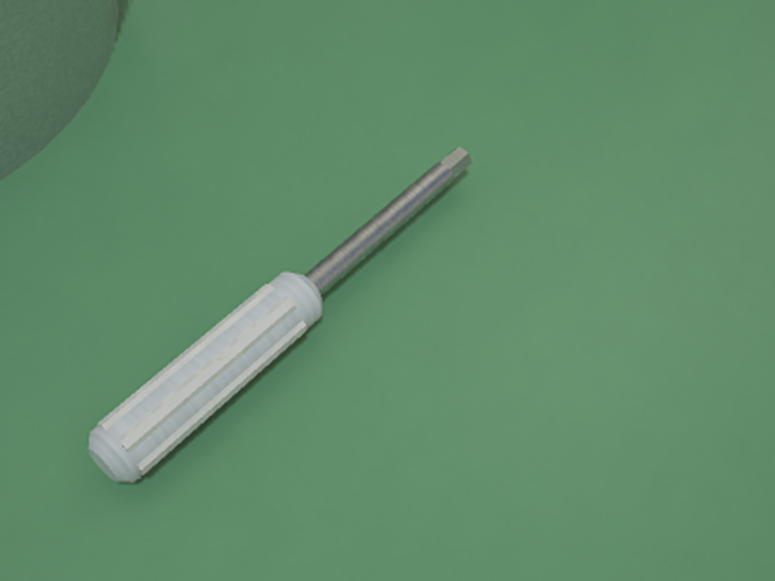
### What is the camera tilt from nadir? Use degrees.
35°

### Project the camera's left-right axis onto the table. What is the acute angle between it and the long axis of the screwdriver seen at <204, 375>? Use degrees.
49°

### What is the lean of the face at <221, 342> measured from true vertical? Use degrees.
82°

